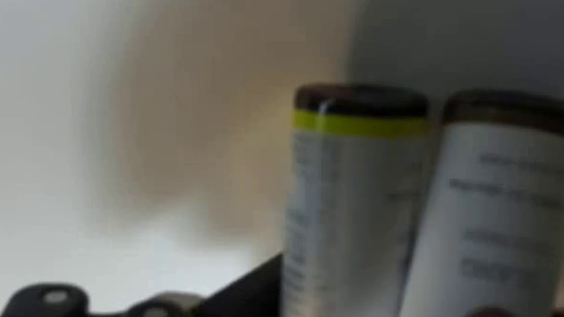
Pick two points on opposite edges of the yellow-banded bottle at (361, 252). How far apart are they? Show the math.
Real span: about 2.2 cm
Edge pixels: (283, 247), (407, 255)
Span in pixels = sqrt((407 - 283)^2 + (255 - 247)^2) = 124 px
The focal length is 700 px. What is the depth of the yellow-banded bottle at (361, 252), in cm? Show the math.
Depth = focal length * real span / span in pixels = 700 * 2.2 / 124 = 12.4 cm
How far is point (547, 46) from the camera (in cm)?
12.5
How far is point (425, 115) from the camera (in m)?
0.12
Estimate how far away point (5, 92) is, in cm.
15.1
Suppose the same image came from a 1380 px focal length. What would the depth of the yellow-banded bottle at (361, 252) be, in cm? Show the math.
Depth = focal length * real span / span in pixels = 1380 * 2.2 / 124 = 24.5 cm
